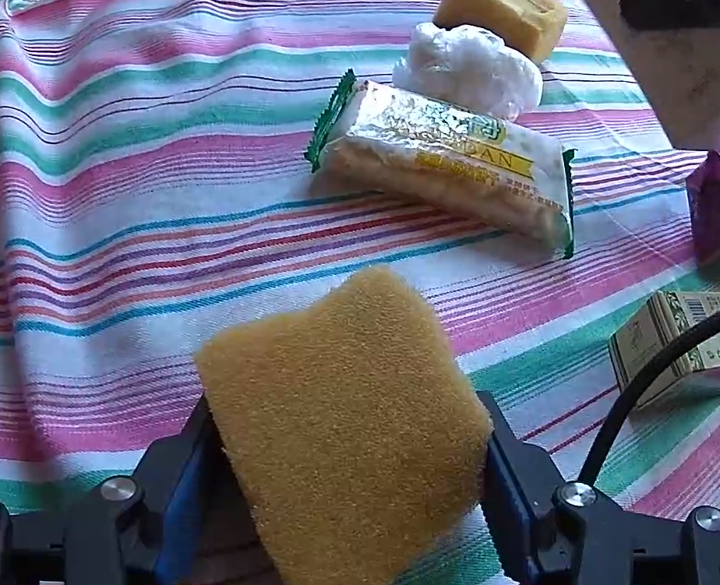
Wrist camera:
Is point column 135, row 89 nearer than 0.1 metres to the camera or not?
no

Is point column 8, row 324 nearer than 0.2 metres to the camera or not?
yes

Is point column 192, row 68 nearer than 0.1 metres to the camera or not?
no

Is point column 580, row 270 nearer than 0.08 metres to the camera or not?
no

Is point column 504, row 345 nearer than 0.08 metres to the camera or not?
no

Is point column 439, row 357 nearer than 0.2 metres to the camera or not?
yes

